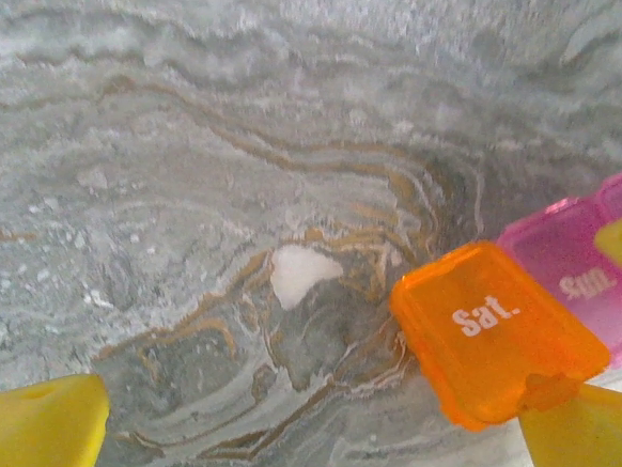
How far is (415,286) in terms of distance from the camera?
0.320 feet

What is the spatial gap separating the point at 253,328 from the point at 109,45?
112 millimetres

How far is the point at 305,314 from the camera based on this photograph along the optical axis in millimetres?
126

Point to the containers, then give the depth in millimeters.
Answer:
(526,307), 88 millimeters

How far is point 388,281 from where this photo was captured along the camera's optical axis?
12.7 centimetres

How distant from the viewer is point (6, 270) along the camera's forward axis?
133mm

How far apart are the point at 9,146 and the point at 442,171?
0.146m

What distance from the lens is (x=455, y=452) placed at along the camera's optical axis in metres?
0.116

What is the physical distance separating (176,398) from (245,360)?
0.076 feet

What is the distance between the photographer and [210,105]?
0.142 m

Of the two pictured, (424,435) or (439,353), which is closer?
(439,353)

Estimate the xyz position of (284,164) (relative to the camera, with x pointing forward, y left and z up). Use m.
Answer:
(0.136, 0.008, 0.022)

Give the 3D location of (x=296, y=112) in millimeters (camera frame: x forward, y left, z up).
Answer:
(139, 5, 40)

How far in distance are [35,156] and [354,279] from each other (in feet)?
0.377

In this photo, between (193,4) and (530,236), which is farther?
(193,4)

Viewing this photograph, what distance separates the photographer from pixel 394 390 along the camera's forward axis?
4.73 inches

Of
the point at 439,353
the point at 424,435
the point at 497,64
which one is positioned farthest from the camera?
the point at 497,64

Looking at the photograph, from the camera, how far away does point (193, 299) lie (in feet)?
0.422
